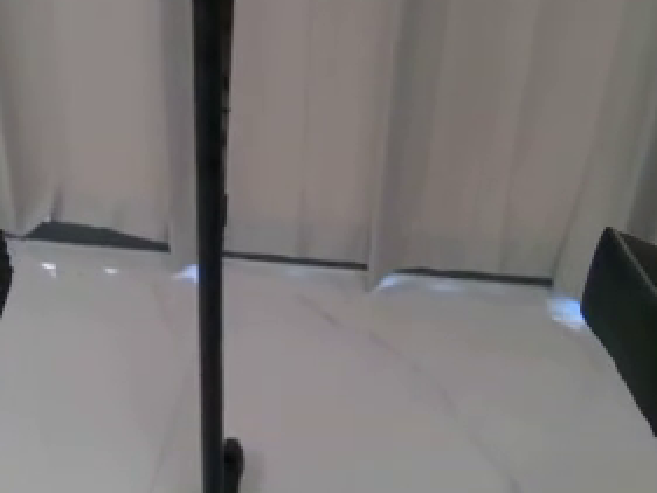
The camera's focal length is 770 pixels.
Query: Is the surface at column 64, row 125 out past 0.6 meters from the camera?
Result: yes
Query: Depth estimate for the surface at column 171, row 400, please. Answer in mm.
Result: 1211 millimeters
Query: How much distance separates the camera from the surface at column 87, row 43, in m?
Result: 1.420 meters
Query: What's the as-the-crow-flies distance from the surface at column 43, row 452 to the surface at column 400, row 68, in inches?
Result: 34.9 inches
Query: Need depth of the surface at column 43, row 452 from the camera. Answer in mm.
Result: 1079 millimeters
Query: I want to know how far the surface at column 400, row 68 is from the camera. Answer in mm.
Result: 1393 millimeters
